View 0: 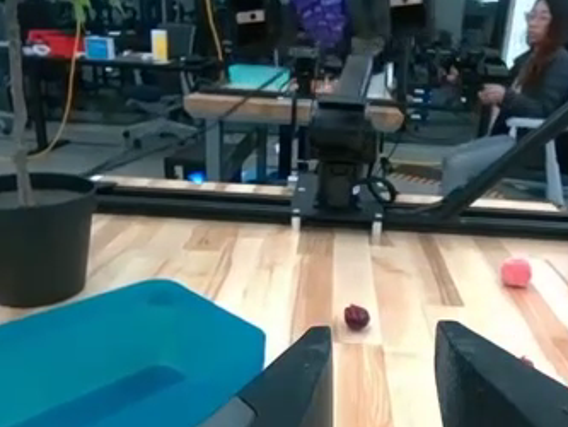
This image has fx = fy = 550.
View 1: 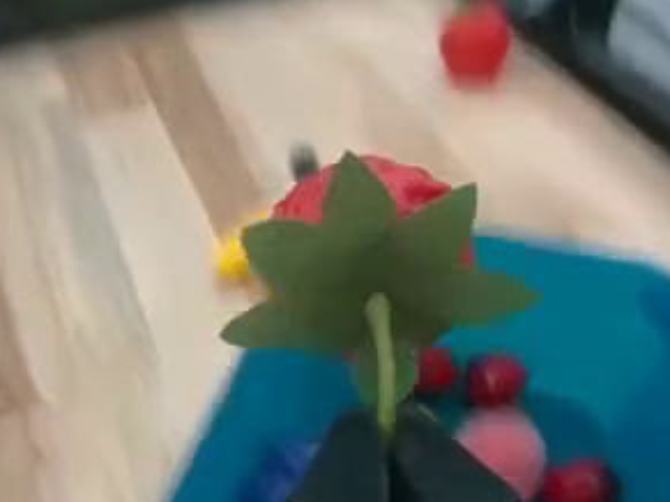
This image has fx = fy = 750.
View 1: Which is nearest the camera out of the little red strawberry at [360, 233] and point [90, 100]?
The little red strawberry at [360, 233].
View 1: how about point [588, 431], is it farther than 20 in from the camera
No.
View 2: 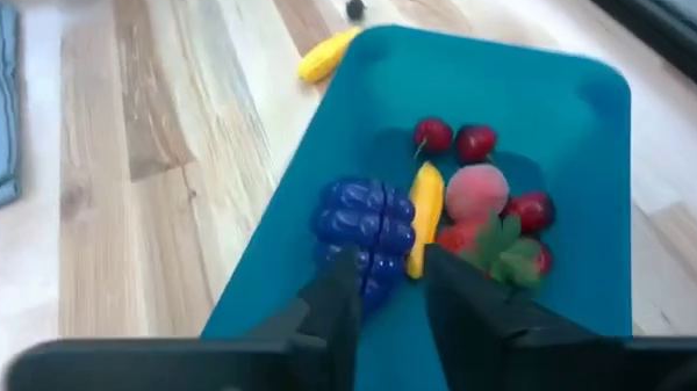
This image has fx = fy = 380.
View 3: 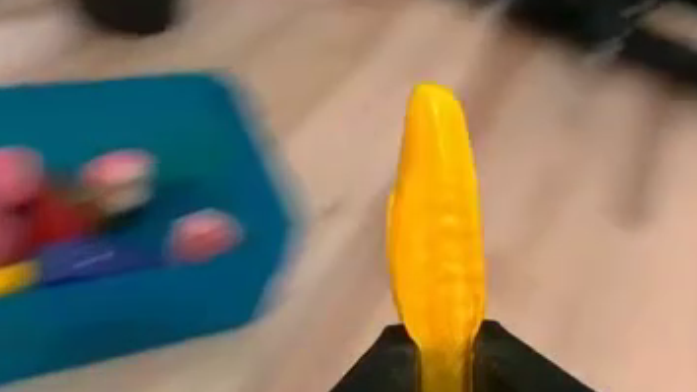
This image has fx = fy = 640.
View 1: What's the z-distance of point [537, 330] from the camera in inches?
10.5 in.
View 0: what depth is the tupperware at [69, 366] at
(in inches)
14.8 in.
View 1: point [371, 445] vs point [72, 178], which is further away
Point [72, 178].
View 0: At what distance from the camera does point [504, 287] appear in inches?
23.2 in.
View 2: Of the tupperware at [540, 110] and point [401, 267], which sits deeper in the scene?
The tupperware at [540, 110].
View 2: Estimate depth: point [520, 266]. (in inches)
6.4 in.
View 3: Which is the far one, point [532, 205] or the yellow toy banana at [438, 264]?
Point [532, 205].
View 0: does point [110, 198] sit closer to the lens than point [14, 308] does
No.
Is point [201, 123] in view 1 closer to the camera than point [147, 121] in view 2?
No.
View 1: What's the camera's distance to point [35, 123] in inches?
16.5 in.
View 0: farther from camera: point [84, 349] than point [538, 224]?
No.
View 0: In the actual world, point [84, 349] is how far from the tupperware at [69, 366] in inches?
0.6 in.
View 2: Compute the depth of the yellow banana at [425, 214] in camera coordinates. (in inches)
7.4 in.
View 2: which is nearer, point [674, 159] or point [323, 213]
Point [323, 213].
